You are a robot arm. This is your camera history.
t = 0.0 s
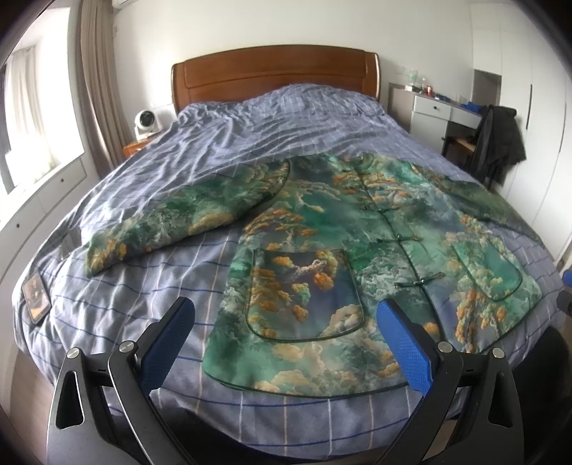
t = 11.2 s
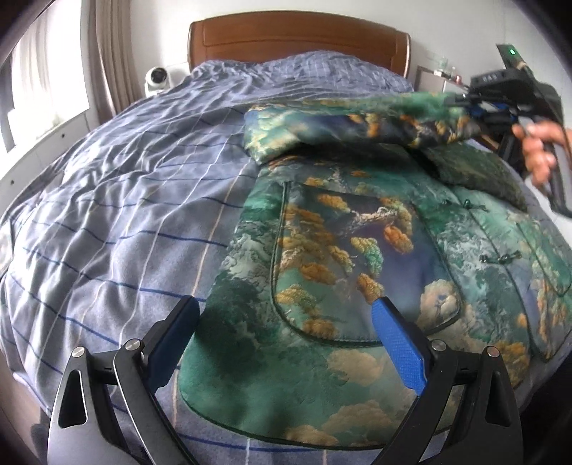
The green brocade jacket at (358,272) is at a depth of 142 mm.
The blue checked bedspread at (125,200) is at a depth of 219 mm.
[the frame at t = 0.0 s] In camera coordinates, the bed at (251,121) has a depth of 1223 mm.
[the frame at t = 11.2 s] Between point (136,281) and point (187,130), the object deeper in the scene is point (187,130).
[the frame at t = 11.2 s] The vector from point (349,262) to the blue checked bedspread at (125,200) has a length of 258 mm.
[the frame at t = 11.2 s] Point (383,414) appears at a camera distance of 80 mm.
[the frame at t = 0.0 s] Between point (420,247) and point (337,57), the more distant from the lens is point (337,57).
